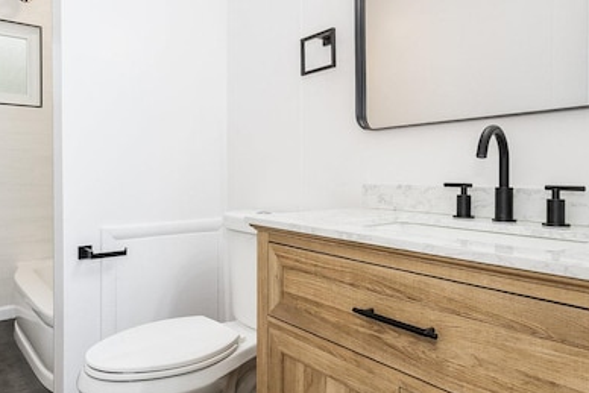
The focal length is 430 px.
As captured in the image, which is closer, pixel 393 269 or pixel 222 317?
pixel 393 269

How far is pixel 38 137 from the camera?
2964 millimetres

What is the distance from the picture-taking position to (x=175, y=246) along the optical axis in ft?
6.52

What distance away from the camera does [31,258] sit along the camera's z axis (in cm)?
299

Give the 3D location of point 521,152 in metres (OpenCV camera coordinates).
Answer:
(0.58, -0.12, 1.15)

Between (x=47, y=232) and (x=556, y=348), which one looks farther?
(x=47, y=232)

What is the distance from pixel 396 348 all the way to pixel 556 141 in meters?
0.64

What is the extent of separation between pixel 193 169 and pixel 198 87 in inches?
15.8

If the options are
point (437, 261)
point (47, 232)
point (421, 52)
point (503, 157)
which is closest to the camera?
point (437, 261)

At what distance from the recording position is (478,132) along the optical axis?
48.3 inches

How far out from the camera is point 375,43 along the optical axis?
1.43m

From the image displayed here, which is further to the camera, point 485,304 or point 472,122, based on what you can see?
point 472,122

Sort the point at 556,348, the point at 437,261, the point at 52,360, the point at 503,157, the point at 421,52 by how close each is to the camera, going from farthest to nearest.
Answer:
1. the point at 52,360
2. the point at 421,52
3. the point at 503,157
4. the point at 437,261
5. the point at 556,348

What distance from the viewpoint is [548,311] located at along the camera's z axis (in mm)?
674

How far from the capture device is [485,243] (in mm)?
801

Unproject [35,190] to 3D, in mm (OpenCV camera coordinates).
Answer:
(-1865, -48, 2973)

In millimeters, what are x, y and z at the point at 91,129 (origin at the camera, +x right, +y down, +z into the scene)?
(-846, -280, 1720)

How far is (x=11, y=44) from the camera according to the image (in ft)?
9.47

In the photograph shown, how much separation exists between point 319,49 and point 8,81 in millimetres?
2492

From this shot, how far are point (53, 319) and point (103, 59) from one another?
1153mm

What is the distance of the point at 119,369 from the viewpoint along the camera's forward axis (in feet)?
4.01

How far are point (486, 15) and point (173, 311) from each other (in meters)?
1.69

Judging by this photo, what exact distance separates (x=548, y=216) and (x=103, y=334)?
1.65 meters
